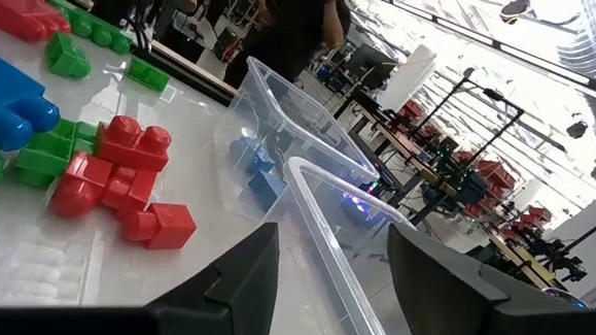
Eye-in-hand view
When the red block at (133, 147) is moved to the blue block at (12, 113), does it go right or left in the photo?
Left
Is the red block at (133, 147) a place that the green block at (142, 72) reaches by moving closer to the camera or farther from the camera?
Closer
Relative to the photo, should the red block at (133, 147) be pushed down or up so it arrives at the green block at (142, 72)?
Up
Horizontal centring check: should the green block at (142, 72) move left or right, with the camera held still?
Right
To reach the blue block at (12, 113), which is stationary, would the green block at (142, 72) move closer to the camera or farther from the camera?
Closer
